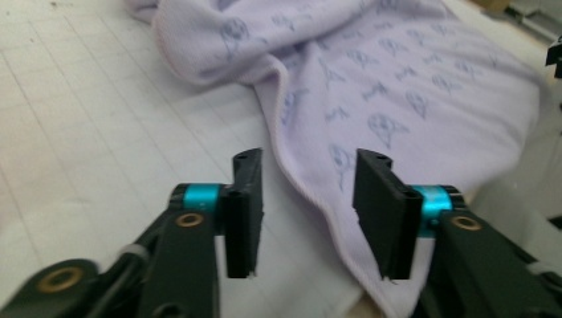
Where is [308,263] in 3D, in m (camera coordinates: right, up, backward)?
(0.013, -0.047, -0.129)

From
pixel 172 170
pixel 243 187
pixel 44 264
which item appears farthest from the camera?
pixel 172 170

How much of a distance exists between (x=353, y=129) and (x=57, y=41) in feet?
0.61

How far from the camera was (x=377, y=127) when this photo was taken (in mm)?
174

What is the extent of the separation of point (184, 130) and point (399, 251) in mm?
122

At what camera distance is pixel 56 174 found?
0.12 metres

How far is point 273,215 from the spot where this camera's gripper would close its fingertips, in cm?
3.7

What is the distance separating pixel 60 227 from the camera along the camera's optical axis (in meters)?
0.11

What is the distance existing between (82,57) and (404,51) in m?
0.26

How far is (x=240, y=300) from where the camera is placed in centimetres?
11.3

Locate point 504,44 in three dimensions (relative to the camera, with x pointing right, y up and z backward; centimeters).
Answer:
(29.2, 14.8, -37.0)

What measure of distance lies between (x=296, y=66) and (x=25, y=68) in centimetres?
15.9

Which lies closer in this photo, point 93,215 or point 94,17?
point 93,215

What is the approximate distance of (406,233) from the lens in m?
0.07

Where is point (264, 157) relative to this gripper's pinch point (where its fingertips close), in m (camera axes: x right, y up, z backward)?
(-0.019, 0.007, -0.047)

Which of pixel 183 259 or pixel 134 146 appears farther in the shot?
pixel 134 146

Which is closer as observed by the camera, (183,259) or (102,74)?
(183,259)

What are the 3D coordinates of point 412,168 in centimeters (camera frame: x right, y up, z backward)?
(7.6, -0.6, -16.4)

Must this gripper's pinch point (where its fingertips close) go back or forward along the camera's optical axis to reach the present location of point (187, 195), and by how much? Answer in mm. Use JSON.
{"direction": "back", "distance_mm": 35}

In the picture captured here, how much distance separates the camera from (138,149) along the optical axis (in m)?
0.14

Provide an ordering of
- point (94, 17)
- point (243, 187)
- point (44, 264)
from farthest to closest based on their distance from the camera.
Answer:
point (94, 17) > point (44, 264) > point (243, 187)

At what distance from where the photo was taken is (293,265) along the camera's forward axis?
0.13 meters

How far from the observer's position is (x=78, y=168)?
127mm

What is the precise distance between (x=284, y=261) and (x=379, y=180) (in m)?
0.07

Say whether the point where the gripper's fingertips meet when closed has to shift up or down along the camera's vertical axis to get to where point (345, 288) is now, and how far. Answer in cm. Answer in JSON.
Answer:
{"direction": "down", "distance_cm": 5.0}

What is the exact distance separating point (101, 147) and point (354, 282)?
0.13 metres

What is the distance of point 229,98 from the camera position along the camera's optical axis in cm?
17.9
